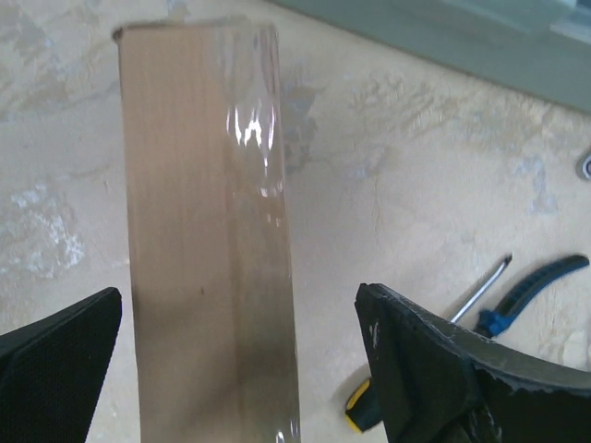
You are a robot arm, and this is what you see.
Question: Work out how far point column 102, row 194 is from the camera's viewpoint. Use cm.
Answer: Around 31.4 cm.

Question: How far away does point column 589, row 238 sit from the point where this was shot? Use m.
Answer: It's 0.375 m away.

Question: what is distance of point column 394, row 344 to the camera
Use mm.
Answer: 115 mm.

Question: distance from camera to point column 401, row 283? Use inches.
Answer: The depth is 13.7 in.

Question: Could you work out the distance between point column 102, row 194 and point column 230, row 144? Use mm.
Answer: I get 213 mm.

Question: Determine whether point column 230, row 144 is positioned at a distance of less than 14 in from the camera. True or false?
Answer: true

